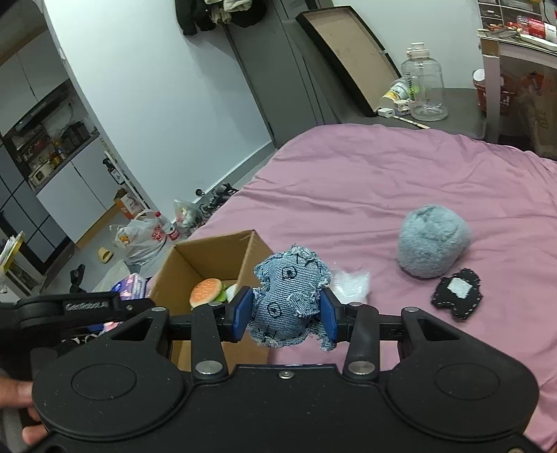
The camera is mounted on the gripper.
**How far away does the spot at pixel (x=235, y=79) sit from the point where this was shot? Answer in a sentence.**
Seen from the camera, the spot at pixel (x=235, y=79) lies at a depth of 1.436 meters.

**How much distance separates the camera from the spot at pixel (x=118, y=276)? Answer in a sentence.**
The camera sees the spot at pixel (x=118, y=276) at a depth of 1.368 meters.

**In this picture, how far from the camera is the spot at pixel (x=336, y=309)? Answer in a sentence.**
Relative to the camera, the spot at pixel (x=336, y=309) sits at a depth of 0.101 meters.

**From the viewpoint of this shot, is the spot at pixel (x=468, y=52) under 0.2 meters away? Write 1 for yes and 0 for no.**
0

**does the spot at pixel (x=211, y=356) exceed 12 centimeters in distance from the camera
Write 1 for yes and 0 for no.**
0

